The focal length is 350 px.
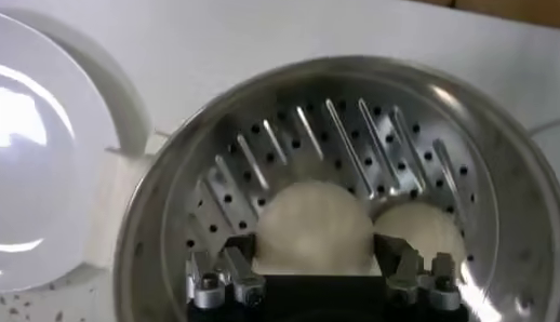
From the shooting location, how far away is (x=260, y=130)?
10.99 inches

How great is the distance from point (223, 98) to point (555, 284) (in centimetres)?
25.2

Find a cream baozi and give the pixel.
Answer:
[309, 226]

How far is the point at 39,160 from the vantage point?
42.7 cm

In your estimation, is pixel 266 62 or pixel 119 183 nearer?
pixel 119 183

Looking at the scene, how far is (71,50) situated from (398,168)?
37.6 centimetres

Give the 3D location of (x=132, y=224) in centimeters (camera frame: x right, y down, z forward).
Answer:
(-9.0, 3.8, 22.0)

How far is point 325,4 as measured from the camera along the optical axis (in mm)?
399

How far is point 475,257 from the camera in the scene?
0.974 ft

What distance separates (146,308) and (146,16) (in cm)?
30.7

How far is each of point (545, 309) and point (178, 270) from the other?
0.904ft

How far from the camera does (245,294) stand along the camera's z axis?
0.482 ft

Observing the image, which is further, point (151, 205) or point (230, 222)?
point (230, 222)

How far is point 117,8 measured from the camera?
398mm

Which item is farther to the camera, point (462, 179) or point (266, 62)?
point (266, 62)

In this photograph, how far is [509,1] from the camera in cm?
107.7

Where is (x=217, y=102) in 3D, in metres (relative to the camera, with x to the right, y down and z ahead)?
(-0.035, -0.033, 0.202)

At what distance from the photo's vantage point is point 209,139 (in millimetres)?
273
